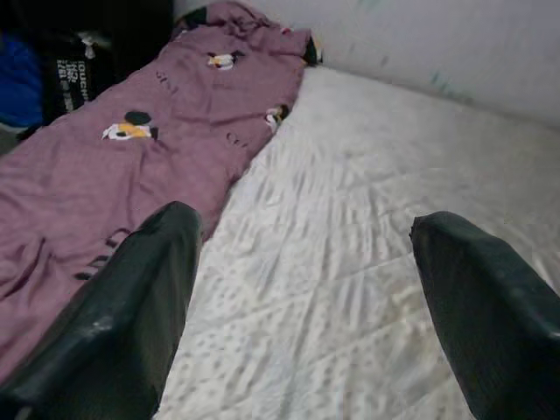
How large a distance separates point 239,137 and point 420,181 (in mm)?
433

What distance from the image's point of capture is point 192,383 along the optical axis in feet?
1.37

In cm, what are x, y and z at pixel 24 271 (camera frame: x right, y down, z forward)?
(-29.7, 7.4, 41.4)

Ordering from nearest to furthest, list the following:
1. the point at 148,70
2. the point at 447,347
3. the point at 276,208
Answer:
the point at 447,347 → the point at 276,208 → the point at 148,70

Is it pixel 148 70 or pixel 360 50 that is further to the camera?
pixel 360 50

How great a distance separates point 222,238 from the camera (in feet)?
1.95

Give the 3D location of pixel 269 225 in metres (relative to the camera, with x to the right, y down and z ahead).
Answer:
(-0.020, 0.032, 0.636)

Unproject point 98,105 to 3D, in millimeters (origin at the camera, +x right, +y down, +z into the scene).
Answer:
(-420, -236, 820)

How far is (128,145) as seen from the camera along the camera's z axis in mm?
711

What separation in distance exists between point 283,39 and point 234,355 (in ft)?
3.54

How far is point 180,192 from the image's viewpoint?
618mm

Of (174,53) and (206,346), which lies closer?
(206,346)

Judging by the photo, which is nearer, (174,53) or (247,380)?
(247,380)

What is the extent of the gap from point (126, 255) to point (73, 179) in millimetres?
644

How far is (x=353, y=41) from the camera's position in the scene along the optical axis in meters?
1.27

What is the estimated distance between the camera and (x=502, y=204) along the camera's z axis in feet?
2.73

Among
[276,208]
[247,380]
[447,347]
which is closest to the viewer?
[447,347]

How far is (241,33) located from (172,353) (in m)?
1.31

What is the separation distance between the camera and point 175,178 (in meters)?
0.64

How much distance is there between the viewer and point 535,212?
2.725 feet

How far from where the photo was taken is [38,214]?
1.778ft

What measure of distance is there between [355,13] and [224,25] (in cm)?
45.7

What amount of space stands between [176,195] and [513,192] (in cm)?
79.9
